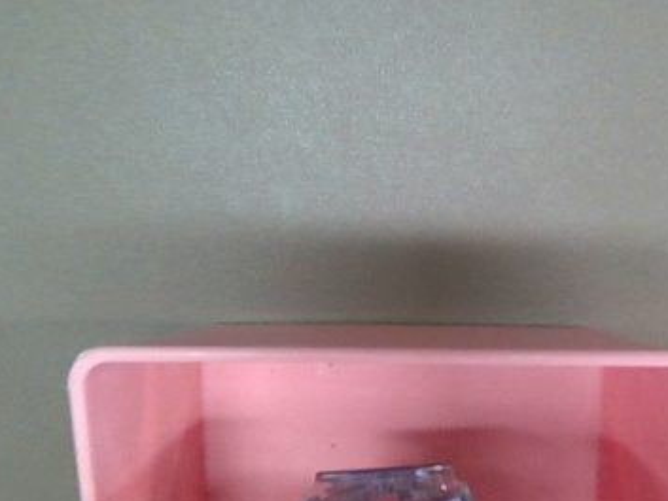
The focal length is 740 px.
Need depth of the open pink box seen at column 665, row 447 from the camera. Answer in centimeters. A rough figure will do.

18 centimeters

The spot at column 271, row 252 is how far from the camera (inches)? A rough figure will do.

9 inches

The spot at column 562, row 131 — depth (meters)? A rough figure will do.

0.22 meters

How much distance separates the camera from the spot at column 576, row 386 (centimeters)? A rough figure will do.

22 centimeters

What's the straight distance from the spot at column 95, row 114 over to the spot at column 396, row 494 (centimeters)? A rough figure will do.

15 centimeters

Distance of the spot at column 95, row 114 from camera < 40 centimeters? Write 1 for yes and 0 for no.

1

